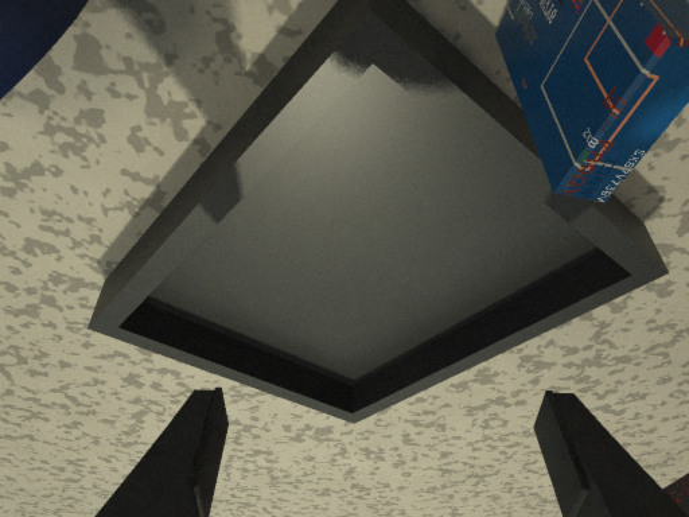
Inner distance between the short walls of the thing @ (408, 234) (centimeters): 13.6 cm
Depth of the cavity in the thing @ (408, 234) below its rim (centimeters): 1.4 cm
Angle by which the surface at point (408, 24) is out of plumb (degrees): 0°
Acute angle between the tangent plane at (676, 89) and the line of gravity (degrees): 90°
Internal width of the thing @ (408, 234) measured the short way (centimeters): 11.3 cm
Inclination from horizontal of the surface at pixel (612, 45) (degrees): 90°
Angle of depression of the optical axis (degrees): 40°
